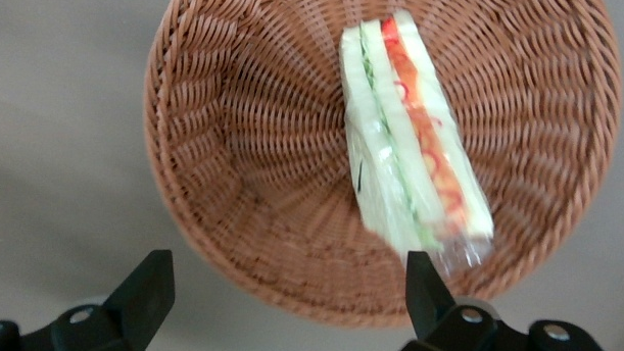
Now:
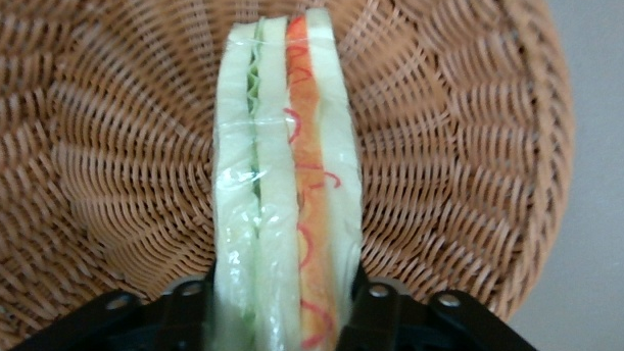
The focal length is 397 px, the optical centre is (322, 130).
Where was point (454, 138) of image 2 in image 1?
[522, 72]
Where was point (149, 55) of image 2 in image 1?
[289, 59]
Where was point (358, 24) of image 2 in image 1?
[435, 4]
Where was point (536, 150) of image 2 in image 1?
[590, 65]
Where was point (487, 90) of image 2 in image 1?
[543, 30]
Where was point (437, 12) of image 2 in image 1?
out of view
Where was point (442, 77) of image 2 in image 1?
[505, 28]
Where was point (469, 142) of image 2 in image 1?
[535, 73]
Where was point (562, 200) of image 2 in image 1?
[618, 100]
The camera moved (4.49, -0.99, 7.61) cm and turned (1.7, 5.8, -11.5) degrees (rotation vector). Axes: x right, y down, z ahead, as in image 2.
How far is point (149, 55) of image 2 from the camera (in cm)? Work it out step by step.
In image 1: (289, 59)
Lens distortion: small
Corrected for the turn = (289, 59) rotated by (-1.7, -5.8, 11.5) degrees = (262, 61)
Shift in x = 262 - 149 = 113 px
Pixels from centre = 262 - 322 = -60 px
Depth = (focal length * move right - pixels from centre * move ahead) / shift = (397 * 4.49 - (-60) * 7.61) / 113 = (1782.53 - (-456.6)) / 113 = 2239.13 / 113 = 19.8 cm
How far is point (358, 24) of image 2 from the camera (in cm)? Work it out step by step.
In image 1: (435, 4)
Lens distortion: small
Corrected for the turn = (435, 4) rotated by (-1.7, -5.8, 11.5) degrees = (413, 40)
Shift in x = 413 - 358 = 55 px
Pixels from centre = 413 - 322 = 91 px
Depth = (focal length * move right - pixels from centre * move ahead) / shift = (397 * 4.49 - 91 * 7.61) / 55 = (1782.53 - 692.51) / 55 = 1090.02 / 55 = 19.8 cm
